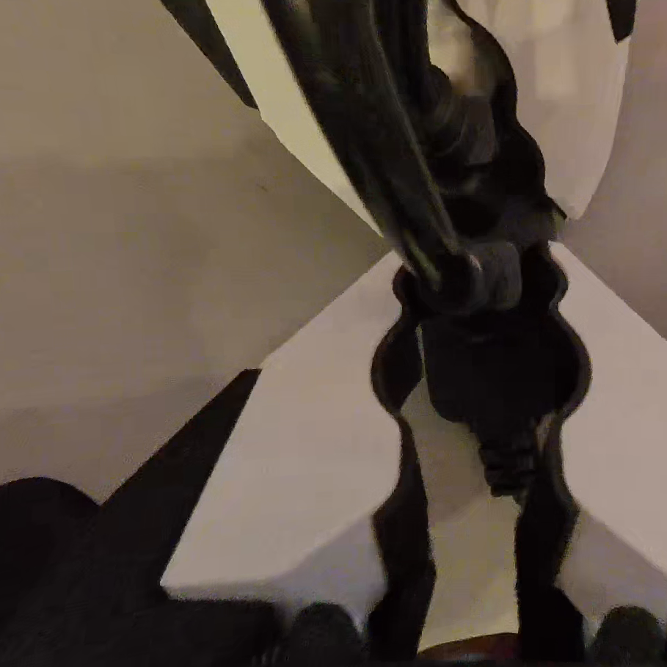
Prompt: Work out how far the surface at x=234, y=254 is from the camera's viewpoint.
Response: Its depth is about 21.7 centimetres.

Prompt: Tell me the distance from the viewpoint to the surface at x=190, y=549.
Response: The depth is 7.3 centimetres.

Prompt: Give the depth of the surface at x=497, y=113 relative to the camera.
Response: It's 12.5 centimetres away.

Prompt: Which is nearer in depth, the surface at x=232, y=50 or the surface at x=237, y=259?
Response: Should be the surface at x=232, y=50.

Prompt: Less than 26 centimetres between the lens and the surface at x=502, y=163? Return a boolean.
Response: True

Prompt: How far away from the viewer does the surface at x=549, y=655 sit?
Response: Roughly 11.4 centimetres from the viewpoint.

